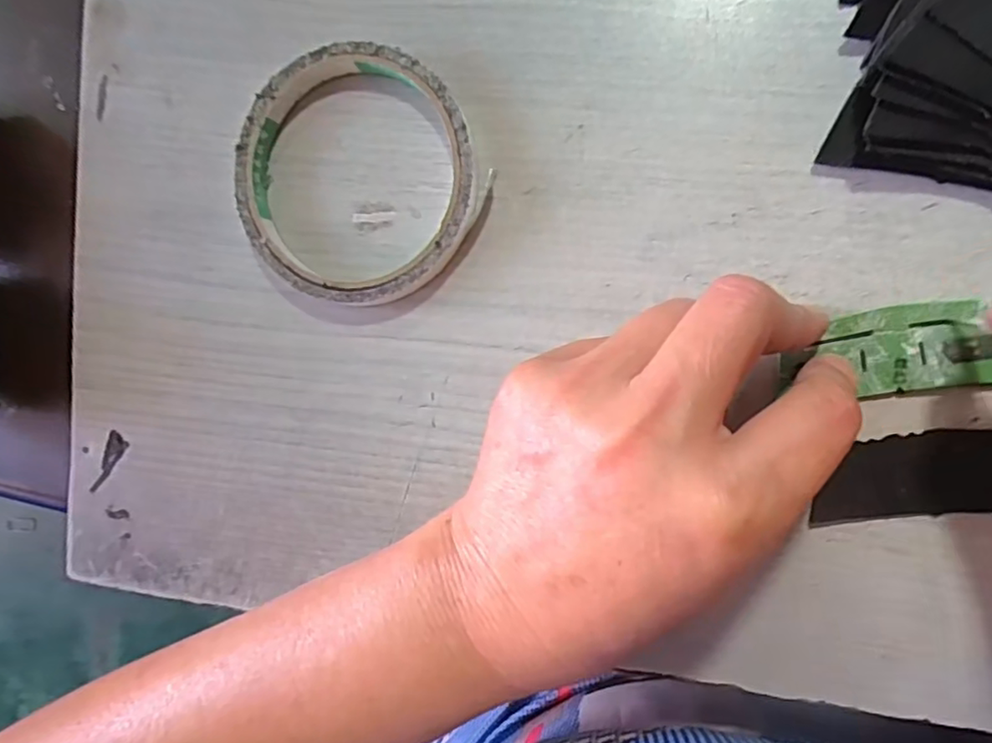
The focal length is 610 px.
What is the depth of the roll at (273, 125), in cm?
21.8
